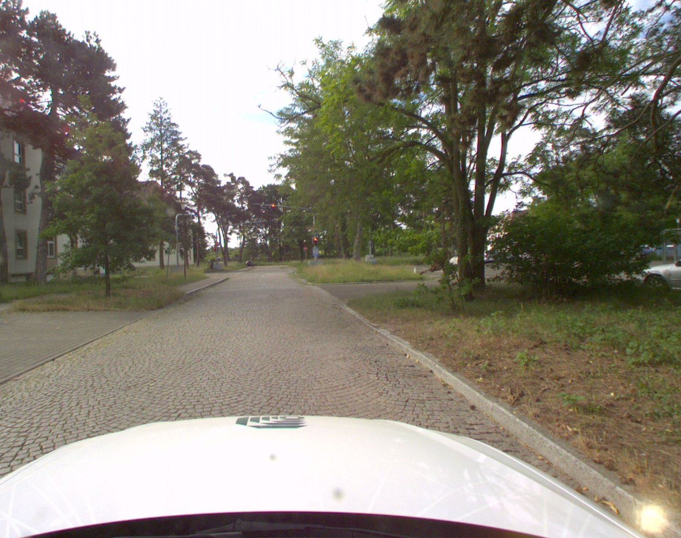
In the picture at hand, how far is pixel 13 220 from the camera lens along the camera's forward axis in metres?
26.7

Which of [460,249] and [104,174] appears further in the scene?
[104,174]

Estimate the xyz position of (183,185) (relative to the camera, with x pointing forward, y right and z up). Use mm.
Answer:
(54193, -21697, 11350)

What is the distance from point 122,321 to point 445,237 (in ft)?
29.1

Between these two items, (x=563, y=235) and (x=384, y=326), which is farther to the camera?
(x=563, y=235)

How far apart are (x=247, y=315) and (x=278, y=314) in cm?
90

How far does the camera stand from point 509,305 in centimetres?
1090

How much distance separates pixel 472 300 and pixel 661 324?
17.1 ft

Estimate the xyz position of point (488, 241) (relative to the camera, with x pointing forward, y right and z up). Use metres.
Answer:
(12.94, 4.02, 0.79)

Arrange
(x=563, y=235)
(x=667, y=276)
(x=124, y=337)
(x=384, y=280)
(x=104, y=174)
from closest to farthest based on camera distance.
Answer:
(x=124, y=337) < (x=563, y=235) < (x=667, y=276) < (x=104, y=174) < (x=384, y=280)

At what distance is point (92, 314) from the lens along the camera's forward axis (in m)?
12.4

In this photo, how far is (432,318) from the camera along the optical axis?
9.13 meters

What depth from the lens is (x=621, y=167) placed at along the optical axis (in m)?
9.89

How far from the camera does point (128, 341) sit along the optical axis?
7.80 meters

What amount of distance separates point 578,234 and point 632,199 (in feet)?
4.08

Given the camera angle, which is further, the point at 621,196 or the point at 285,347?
the point at 621,196

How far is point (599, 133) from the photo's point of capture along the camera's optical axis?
31.6 ft

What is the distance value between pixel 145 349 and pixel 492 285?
984 centimetres

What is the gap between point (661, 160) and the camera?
10282 mm

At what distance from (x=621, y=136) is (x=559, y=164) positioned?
4.50ft

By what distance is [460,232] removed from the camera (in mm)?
11828

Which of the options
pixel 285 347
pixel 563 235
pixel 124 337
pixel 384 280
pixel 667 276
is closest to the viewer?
pixel 285 347

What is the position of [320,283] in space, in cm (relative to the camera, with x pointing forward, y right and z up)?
(2477, -142, -82)
